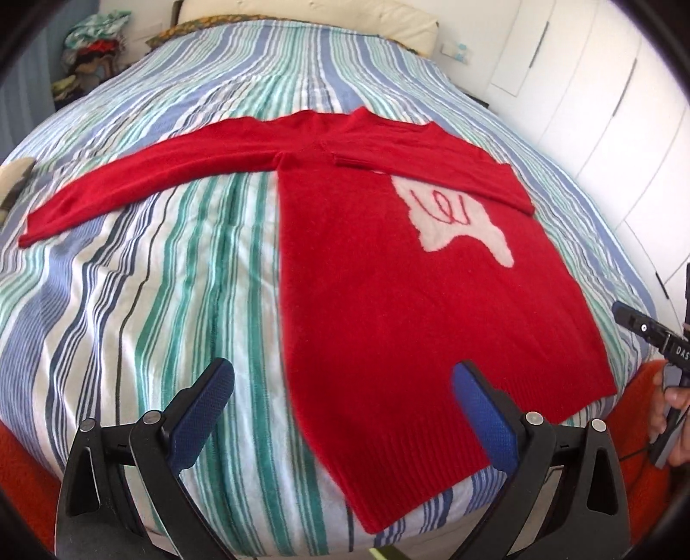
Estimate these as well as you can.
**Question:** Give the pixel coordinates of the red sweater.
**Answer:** (380, 275)

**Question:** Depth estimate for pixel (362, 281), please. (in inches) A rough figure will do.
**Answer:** 7

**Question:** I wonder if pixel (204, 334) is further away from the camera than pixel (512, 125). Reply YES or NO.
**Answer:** NO

